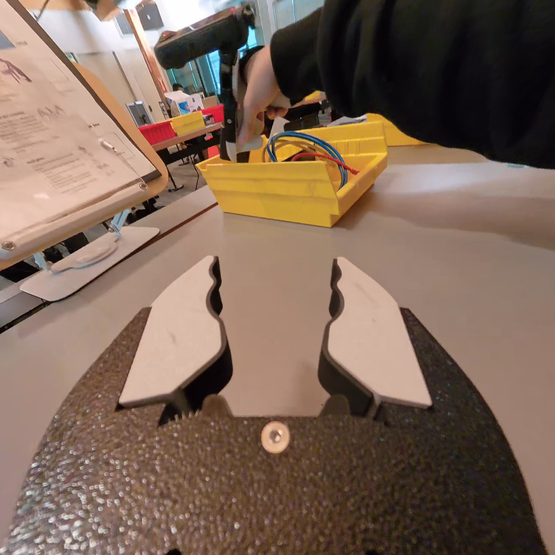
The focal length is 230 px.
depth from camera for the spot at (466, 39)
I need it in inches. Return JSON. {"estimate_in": 6.9}
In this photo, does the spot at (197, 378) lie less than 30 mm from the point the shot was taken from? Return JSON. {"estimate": false}
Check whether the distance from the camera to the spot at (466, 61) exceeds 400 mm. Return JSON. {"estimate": false}
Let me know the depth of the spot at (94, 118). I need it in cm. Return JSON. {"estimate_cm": 38.2}
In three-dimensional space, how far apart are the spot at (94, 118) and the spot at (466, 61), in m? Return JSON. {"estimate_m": 0.499}
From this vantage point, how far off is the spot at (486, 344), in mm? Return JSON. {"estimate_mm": 182}
